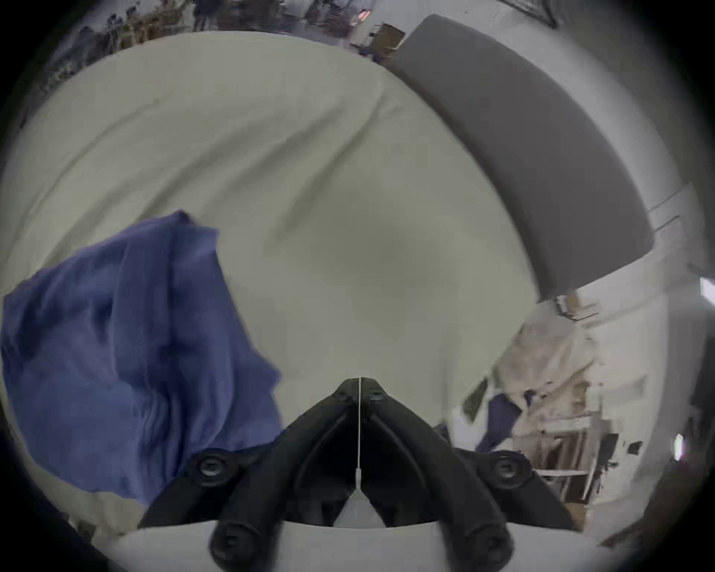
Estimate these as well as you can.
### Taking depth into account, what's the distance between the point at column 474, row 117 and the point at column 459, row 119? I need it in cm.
6.3

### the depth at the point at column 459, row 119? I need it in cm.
59.2

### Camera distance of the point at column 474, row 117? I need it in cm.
54.5

